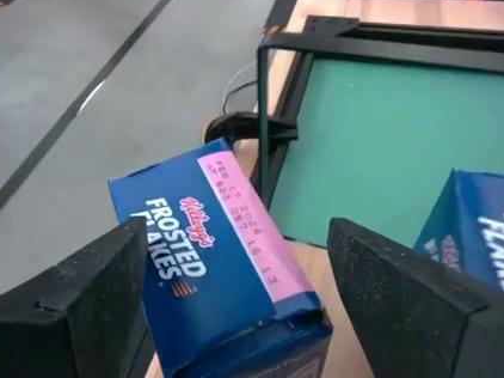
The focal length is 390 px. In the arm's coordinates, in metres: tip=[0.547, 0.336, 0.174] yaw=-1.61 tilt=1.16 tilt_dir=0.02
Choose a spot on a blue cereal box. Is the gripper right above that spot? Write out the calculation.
Blue cereal box: pixel (239, 324)
Where the gripper would land: (239, 233)
Offset right in the image ≈ -0.002 m
Offset up in the image ≈ -0.025 m
Image right, in the arm's axes = (cos(yaw), sin(yaw)) = (cos(-1.61), sin(-1.61)) = (-0.039, -0.999)
Image up, in the arm's axes = (-sin(yaw), cos(yaw)) = (0.999, -0.039)
Move = offset right * image right + offset up * image up = -0.002 * (-0.039, -0.999) + (-0.025) * (0.999, -0.039) = (-0.025, 0.003) m
Target = tip + move = (0.547, 0.336) + (-0.025, 0.003) = (0.522, 0.339) m
Length of the move = sqrt((-0.025)^2 + 0.003^2) = 0.025 m
Lined up (within 0.02 m)? 0.025 >= 0.02, so no
